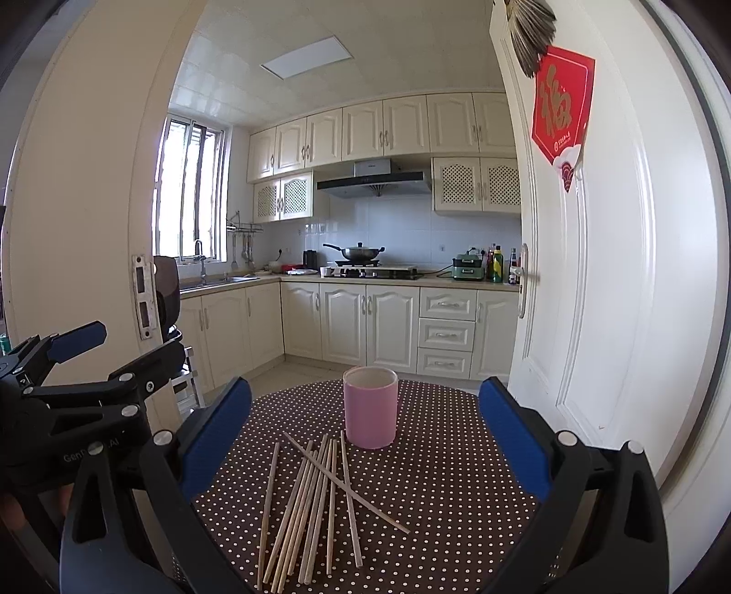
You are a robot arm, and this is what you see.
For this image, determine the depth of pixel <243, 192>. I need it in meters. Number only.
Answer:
2.50
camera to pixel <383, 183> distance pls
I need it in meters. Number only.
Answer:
2.01
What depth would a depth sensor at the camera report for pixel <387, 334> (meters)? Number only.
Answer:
2.07
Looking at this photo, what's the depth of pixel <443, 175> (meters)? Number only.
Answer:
1.96
